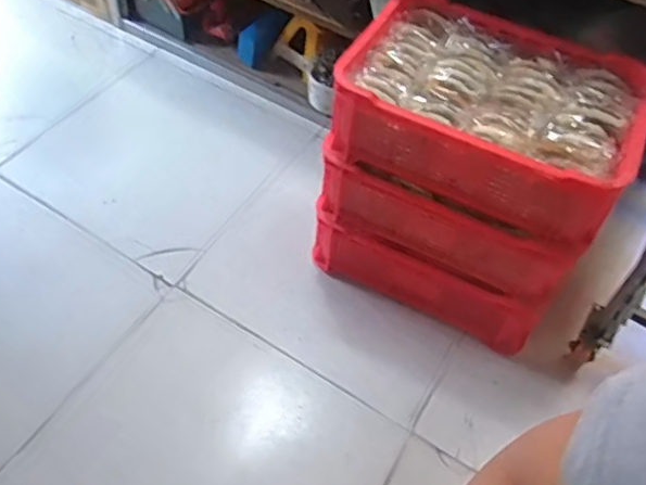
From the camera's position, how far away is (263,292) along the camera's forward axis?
4.668 ft

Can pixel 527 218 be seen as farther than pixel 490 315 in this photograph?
No

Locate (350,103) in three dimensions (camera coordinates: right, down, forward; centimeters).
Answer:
(4.6, -23.6, 109.2)

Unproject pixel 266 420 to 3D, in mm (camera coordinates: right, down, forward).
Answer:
(-109, 339, 1286)

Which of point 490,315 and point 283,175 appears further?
point 283,175

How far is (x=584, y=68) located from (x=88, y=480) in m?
1.140

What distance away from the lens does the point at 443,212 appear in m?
1.165

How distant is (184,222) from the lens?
59.23 inches

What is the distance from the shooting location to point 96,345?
133.7 cm

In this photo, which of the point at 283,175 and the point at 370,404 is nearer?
the point at 370,404

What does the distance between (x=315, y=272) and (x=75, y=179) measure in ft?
2.049

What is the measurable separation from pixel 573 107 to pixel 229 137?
0.830 m

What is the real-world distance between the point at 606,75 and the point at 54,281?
117.0cm

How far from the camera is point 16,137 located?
1.610 m

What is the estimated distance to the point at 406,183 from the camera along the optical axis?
46.85 inches

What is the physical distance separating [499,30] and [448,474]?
0.824m

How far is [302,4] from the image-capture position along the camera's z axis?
4.705 ft

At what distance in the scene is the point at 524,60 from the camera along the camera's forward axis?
46.46 inches

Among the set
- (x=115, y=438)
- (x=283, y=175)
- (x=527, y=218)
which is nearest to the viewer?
(x=527, y=218)

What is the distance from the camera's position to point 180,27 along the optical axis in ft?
5.784

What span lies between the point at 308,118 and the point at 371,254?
51.3cm

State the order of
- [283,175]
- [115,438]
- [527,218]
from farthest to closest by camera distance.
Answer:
[283,175] → [115,438] → [527,218]

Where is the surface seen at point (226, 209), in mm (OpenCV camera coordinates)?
(-225, -78, 1517)
